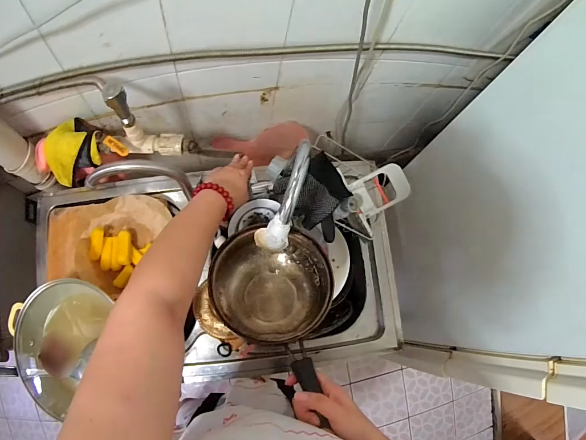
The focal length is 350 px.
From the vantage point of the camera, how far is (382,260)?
707 millimetres

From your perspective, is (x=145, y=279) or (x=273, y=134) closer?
(x=145, y=279)

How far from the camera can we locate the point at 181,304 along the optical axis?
35.5 centimetres

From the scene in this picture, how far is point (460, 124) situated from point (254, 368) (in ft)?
2.19

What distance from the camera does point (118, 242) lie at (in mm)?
608

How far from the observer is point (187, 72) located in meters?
0.61

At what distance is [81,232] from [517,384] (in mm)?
878

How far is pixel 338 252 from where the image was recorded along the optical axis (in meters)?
0.71

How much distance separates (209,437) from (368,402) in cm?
131.8

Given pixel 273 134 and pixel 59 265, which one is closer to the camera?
pixel 59 265

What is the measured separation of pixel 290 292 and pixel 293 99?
0.46 metres

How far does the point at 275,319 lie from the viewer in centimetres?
53.5

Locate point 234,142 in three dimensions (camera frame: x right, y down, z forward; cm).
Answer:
(-15.2, -20.0, 89.2)

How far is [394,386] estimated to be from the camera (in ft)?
4.60

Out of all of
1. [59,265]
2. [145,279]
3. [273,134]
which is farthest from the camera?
[273,134]

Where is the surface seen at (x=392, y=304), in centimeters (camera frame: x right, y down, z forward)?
(20.4, 17.3, 69.1)

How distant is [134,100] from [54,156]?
0.20m

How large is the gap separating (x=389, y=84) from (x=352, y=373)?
1157 millimetres

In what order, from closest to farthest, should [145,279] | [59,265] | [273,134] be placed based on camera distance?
[145,279] < [59,265] < [273,134]

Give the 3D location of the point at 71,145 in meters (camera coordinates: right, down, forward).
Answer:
(-0.432, -0.148, 0.573)

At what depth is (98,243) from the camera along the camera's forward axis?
60.9 centimetres

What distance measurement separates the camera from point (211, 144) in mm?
917
